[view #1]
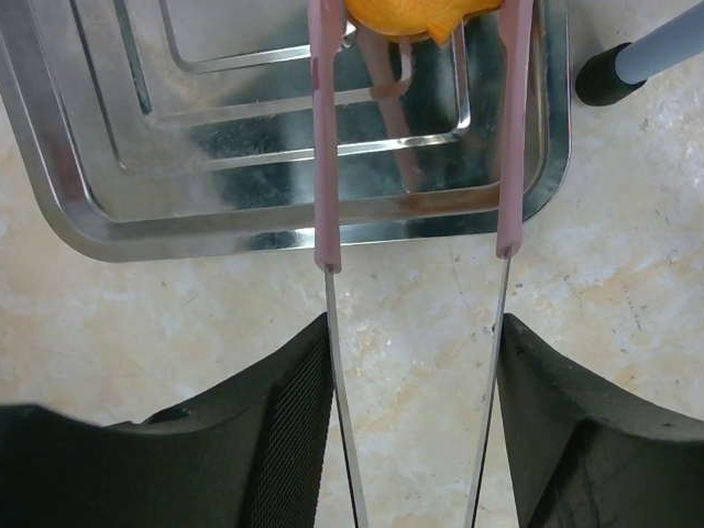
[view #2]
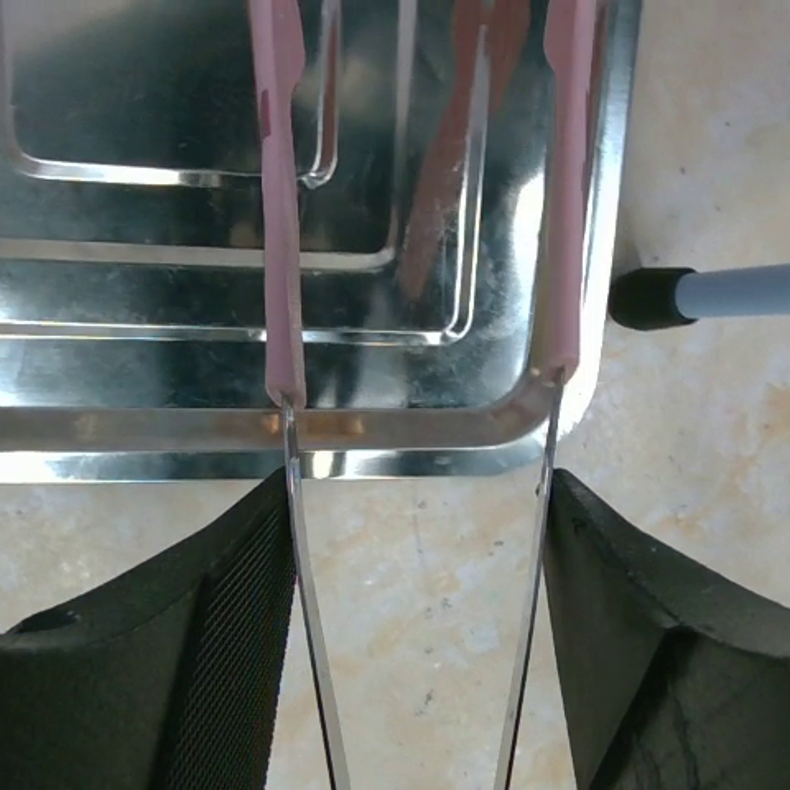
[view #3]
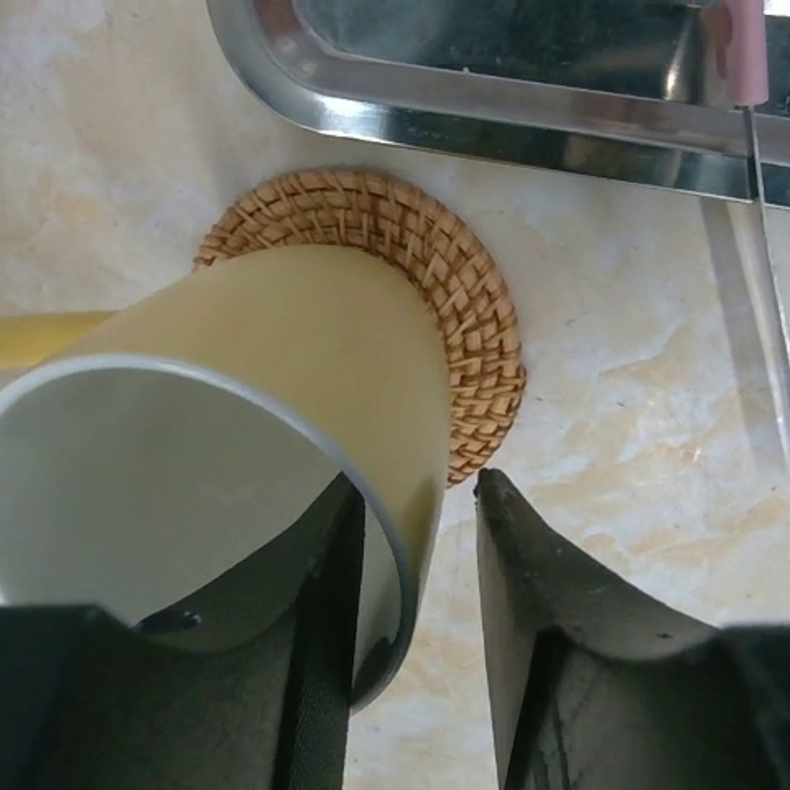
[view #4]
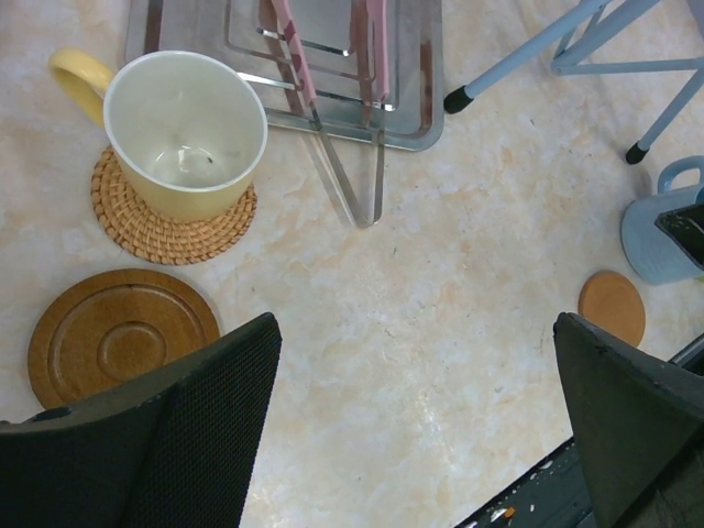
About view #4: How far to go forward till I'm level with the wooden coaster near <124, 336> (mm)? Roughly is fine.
83 mm
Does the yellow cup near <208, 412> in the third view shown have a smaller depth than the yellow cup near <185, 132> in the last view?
Yes
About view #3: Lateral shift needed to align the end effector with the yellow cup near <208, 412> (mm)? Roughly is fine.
Left: 53 mm
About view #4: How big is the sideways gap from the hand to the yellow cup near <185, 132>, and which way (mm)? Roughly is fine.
Left: 164 mm
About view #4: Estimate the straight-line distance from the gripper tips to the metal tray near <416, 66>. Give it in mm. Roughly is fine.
372 mm
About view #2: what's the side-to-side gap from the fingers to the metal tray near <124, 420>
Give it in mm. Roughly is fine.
Left: 88 mm
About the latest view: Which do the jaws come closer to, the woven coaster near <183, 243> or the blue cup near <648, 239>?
The woven coaster
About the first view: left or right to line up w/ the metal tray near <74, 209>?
Left
